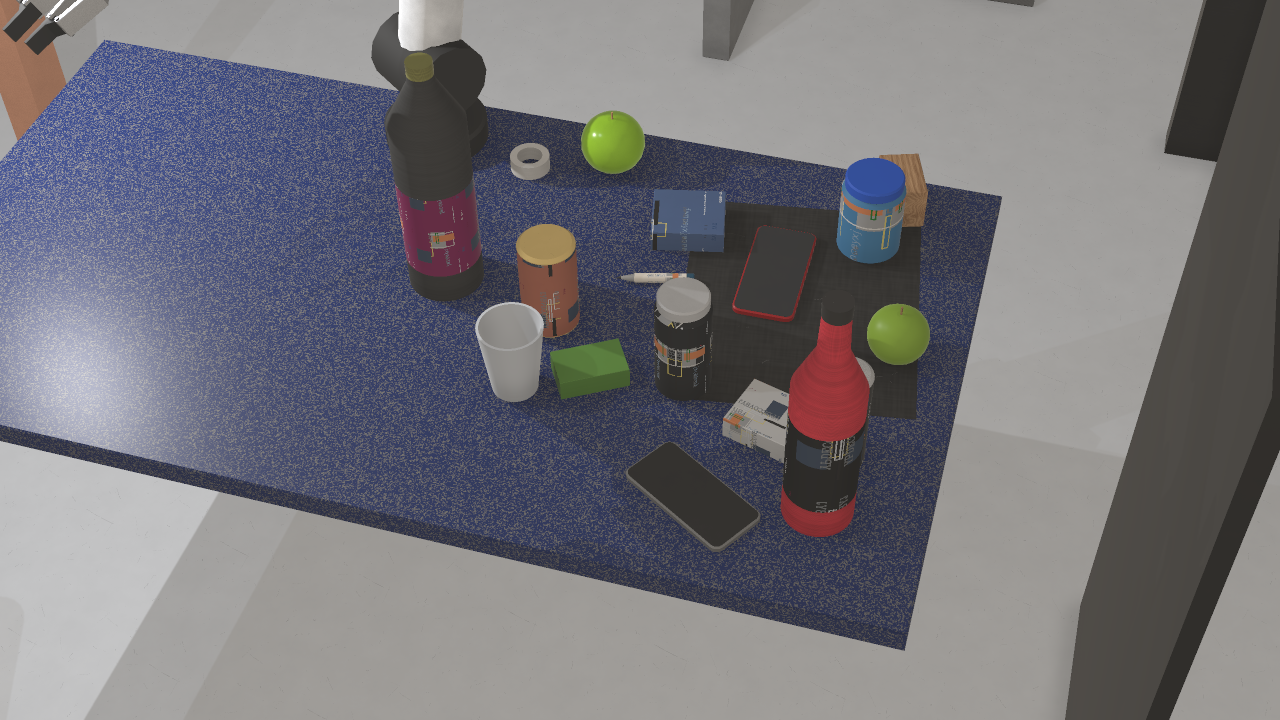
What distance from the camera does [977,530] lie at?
2.71 meters

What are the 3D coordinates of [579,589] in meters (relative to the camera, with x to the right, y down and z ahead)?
(-0.096, 0.363, 2.636)

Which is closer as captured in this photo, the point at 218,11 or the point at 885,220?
the point at 885,220

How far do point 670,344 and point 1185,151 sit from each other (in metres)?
1.93

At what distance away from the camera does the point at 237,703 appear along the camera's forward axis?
250.0cm

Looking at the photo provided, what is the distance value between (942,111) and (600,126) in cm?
156.8

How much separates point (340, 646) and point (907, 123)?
1.62m

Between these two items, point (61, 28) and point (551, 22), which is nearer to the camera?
point (61, 28)

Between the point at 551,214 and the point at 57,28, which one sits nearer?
the point at 57,28

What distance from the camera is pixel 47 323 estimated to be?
1932 millimetres

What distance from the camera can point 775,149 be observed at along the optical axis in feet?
11.07

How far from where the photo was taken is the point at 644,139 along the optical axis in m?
2.08

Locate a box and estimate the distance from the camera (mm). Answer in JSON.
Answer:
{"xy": [688, 220], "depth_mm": 1996}

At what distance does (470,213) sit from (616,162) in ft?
0.83

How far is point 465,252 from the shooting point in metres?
1.91

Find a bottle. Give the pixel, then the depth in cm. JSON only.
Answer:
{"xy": [434, 185], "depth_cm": 182.1}

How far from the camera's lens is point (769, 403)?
179.3 centimetres

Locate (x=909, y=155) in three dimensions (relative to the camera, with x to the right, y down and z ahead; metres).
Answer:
(0.328, -0.249, 2.032)

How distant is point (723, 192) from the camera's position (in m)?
2.03
